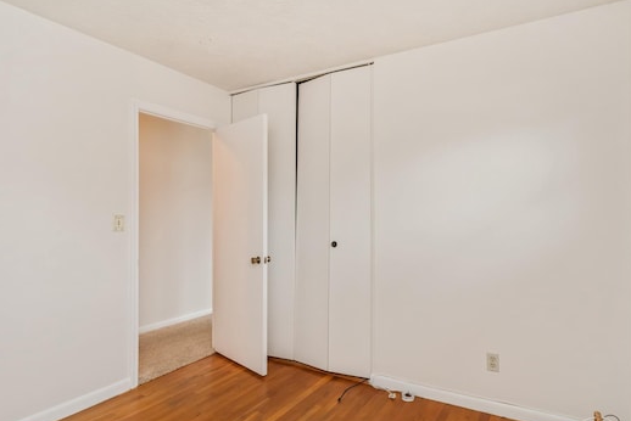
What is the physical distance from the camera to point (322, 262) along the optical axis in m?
2.79

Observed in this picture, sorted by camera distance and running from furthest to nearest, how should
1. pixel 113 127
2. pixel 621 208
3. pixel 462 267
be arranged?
pixel 113 127 > pixel 462 267 > pixel 621 208

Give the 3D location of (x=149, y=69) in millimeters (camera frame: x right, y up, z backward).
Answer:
(-1227, 1046, -2775)

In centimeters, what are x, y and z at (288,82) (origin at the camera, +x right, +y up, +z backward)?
(-22, 109, -307)

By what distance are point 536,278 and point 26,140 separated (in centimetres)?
307

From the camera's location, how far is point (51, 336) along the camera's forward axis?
7.31 feet

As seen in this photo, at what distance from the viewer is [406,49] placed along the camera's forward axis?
7.96 ft

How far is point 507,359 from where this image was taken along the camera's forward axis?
200 cm

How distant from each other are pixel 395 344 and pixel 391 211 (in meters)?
0.96

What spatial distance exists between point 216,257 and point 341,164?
147 centimetres

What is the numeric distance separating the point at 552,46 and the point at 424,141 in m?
0.88

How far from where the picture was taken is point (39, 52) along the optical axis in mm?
2241

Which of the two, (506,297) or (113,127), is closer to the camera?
(506,297)

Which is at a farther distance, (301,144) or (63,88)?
(301,144)

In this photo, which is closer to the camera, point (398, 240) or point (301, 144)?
point (398, 240)

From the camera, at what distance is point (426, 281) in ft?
7.52

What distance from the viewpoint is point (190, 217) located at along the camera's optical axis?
4.46m

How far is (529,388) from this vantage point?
1930mm

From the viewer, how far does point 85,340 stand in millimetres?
2373

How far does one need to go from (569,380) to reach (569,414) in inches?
7.7

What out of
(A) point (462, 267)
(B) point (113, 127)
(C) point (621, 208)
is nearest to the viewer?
(C) point (621, 208)

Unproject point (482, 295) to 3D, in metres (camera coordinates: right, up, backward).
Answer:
(1.07, -0.54, -2.09)

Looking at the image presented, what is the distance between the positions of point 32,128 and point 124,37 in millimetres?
808
